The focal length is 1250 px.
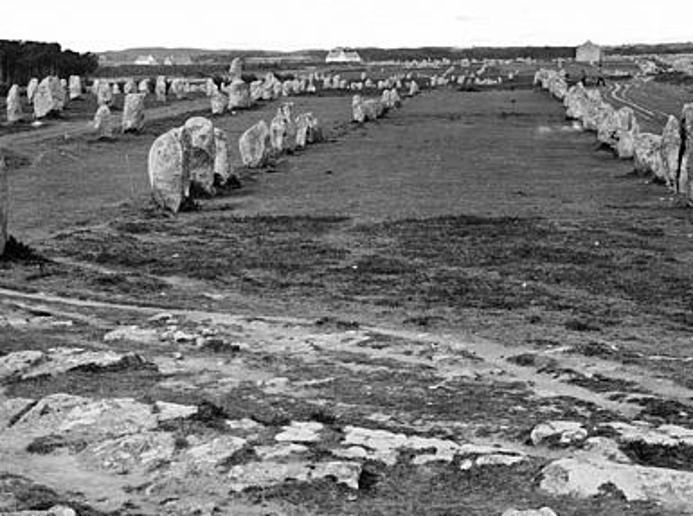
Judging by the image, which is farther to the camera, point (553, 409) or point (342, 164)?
point (342, 164)

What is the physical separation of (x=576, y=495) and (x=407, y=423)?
2792mm

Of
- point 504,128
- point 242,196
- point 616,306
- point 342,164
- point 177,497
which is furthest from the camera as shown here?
point 504,128

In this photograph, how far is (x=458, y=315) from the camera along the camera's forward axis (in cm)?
1983

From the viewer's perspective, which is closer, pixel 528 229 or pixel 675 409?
pixel 675 409

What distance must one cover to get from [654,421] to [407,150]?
38.0 meters

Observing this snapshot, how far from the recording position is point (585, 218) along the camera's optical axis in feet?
103

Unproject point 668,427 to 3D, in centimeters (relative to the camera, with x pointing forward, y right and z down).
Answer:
(1335, 341, 179)

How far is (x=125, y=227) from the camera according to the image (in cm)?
2890

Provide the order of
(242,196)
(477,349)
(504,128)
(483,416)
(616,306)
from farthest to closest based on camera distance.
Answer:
(504,128), (242,196), (616,306), (477,349), (483,416)

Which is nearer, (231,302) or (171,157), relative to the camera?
(231,302)

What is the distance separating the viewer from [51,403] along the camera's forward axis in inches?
545

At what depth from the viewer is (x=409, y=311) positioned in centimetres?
2022

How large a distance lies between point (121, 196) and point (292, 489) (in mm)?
24778

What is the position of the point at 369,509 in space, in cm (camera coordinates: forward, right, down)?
(1099, 21, 223)

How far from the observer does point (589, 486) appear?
11.4m

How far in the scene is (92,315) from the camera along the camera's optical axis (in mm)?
19517

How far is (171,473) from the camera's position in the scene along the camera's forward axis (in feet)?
39.2

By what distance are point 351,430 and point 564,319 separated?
718 cm

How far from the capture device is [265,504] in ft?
36.8

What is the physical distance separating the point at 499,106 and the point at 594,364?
65585mm

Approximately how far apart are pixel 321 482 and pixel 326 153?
3910 cm

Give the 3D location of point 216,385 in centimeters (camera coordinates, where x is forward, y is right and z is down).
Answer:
(1515, -158, 156)
